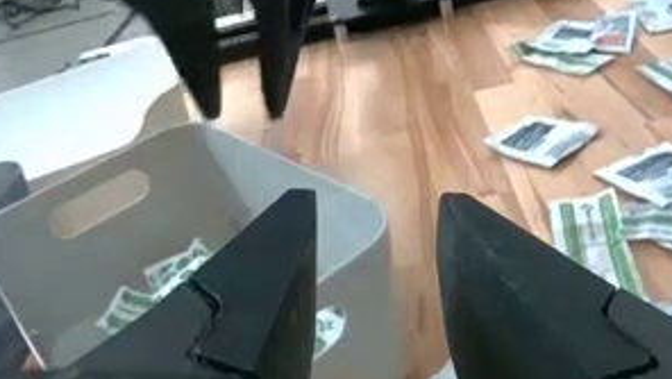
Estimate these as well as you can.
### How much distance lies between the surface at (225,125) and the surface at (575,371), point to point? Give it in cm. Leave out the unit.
54.1

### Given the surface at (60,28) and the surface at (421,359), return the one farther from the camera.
surface at (60,28)

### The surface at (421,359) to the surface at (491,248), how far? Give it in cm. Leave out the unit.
24.1

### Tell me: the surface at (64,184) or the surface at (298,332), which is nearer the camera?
surface at (298,332)

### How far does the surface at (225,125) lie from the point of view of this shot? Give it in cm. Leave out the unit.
59.3

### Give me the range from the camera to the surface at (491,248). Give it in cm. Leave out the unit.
8.7

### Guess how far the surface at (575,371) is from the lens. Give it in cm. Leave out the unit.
6.7

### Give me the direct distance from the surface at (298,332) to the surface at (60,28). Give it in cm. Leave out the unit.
410.6

